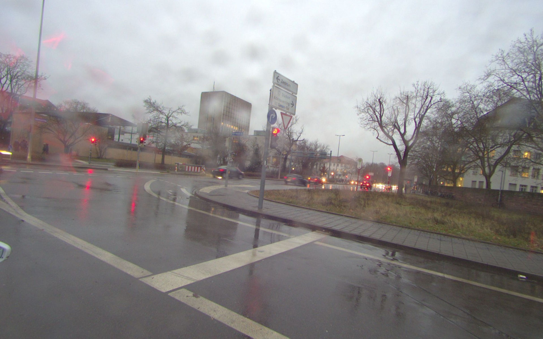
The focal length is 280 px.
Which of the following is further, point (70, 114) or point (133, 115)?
point (133, 115)

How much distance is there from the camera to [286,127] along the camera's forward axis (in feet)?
38.0

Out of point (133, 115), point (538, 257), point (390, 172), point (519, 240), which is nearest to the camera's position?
point (538, 257)

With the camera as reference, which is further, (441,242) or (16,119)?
(16,119)

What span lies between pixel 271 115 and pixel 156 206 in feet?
17.5

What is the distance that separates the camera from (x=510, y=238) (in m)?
9.74

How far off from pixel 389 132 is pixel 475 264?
19.1 metres

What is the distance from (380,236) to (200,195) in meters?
8.46

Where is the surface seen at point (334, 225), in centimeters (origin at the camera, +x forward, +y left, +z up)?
(920, -203, -153)

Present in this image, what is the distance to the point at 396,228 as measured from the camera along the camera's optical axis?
32.2 ft

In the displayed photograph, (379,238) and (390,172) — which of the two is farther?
(390,172)

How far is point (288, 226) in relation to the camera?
28.5 feet

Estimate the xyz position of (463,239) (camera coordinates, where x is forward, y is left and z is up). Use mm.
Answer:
(9217, -6305, -1981)

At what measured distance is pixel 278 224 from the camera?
899cm

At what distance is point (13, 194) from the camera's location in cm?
1025

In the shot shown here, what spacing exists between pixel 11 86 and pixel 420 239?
17383 millimetres

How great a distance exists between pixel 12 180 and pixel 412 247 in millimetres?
13719

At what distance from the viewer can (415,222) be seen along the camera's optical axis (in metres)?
10.8

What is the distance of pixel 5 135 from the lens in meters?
10.1

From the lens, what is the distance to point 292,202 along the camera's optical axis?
13.0 meters

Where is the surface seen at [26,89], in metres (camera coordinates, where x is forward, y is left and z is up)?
(10.30, 9.08, 3.11)

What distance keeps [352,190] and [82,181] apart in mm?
17790

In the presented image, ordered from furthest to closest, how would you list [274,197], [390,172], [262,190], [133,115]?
[133,115] > [390,172] > [262,190] > [274,197]
